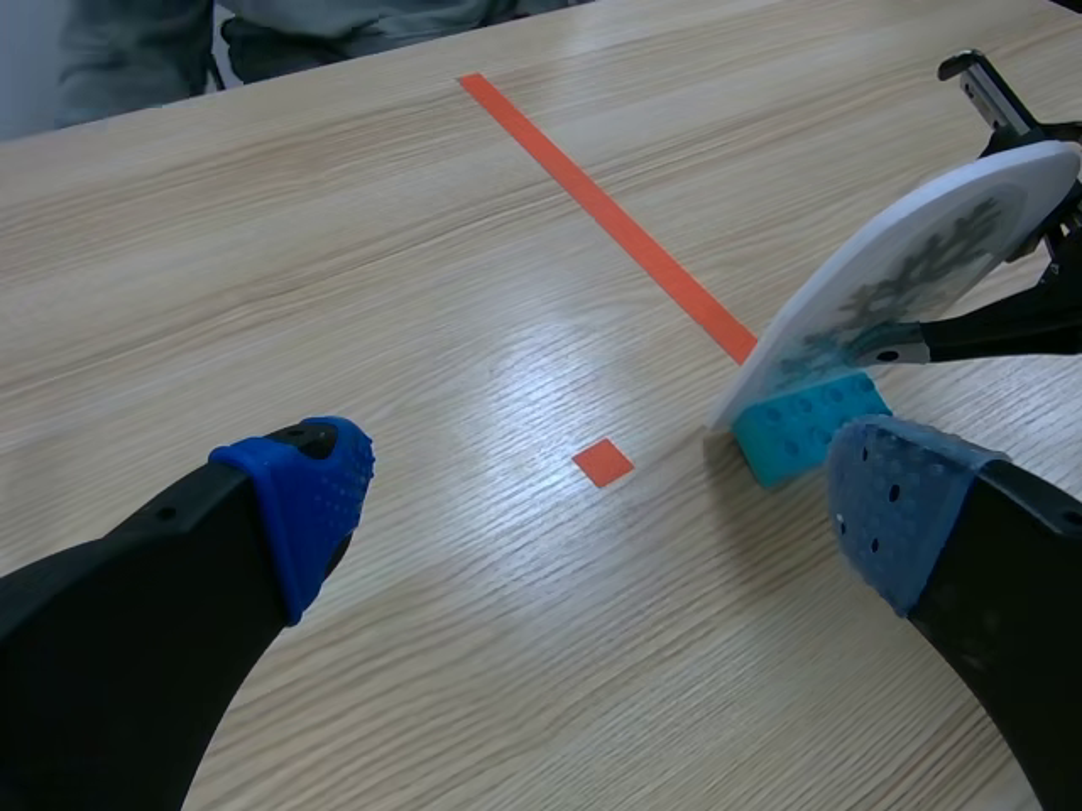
Q: Quick one: is the tape square @ (601, 462) under 2 inches wide? (Y/N)
A: Y
